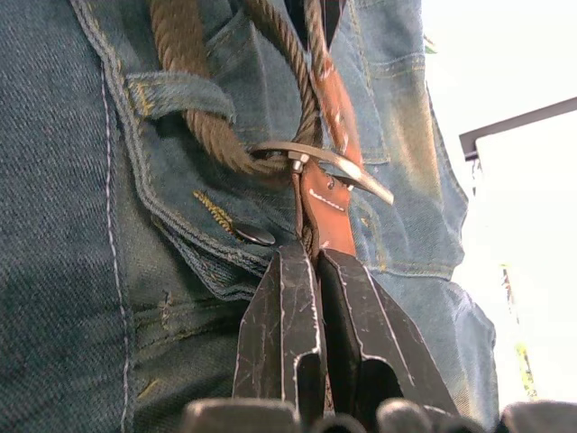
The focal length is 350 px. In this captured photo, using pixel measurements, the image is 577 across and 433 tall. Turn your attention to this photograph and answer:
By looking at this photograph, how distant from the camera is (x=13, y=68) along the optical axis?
87mm

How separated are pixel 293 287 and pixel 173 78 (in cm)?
7.6

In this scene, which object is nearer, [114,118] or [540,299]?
[114,118]

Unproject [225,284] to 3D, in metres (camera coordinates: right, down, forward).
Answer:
(-0.019, 0.020, 0.108)

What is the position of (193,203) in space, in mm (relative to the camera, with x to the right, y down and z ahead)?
(-29, -5, 110)

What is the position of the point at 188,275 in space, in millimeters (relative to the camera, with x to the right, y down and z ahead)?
(-29, 17, 104)

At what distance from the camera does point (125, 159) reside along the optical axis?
10.0 centimetres

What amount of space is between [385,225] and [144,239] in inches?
6.90

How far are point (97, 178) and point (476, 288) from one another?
0.44 m

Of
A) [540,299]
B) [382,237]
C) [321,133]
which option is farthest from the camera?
[540,299]

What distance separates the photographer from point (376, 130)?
0.905 ft

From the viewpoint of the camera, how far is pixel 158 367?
9.4cm

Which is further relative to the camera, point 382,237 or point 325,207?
point 382,237

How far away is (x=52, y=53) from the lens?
3.66 inches

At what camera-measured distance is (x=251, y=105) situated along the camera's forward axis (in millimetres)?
152

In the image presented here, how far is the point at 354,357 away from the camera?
6.2 centimetres

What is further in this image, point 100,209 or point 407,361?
point 100,209

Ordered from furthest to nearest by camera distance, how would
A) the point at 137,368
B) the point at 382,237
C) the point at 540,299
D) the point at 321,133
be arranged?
the point at 540,299 → the point at 382,237 → the point at 321,133 → the point at 137,368

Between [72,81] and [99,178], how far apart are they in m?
0.03

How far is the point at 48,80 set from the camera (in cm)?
9.1

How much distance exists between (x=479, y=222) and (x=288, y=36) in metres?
0.40

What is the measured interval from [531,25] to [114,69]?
79.5 centimetres

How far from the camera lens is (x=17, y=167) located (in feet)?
0.27
